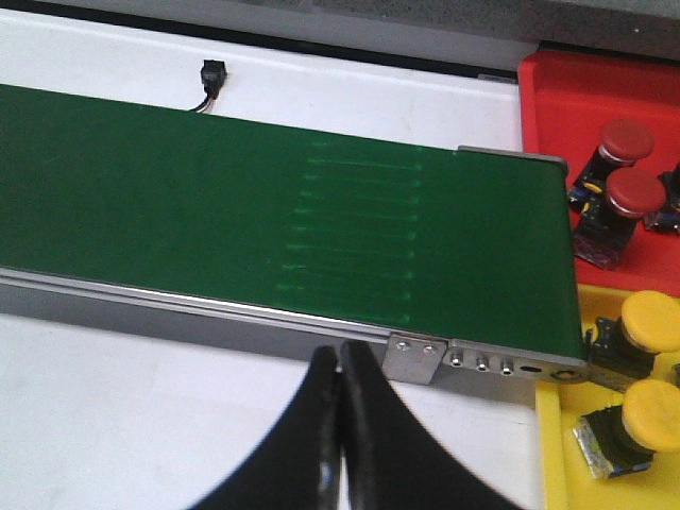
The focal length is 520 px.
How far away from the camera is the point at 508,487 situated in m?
0.318

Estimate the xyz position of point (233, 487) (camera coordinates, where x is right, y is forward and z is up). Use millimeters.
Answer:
(-13, 65, -30)

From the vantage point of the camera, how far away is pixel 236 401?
34.3 cm

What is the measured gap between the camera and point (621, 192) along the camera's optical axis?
349mm

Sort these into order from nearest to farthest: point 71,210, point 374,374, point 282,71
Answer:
1. point 374,374
2. point 71,210
3. point 282,71

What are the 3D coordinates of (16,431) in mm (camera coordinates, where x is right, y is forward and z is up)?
(-199, 327, -117)

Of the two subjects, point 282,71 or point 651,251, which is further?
point 282,71

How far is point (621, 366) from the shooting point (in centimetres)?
32.6

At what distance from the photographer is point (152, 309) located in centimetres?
31.9

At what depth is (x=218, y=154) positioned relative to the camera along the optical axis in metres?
0.365

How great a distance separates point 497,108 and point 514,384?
0.895 feet

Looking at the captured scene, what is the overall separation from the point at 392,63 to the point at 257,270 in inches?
12.45

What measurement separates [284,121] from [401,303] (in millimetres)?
247

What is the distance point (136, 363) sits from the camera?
354mm

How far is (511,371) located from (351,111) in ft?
0.963

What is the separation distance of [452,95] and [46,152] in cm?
35.7

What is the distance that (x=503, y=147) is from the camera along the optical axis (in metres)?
0.478

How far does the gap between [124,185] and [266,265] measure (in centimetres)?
11.4

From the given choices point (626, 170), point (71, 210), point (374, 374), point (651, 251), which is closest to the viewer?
point (374, 374)

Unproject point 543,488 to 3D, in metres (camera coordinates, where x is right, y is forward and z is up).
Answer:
(0.115, 0.295, -0.137)

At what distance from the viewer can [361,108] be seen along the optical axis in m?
0.500

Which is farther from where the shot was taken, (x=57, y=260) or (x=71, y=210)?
(x=71, y=210)
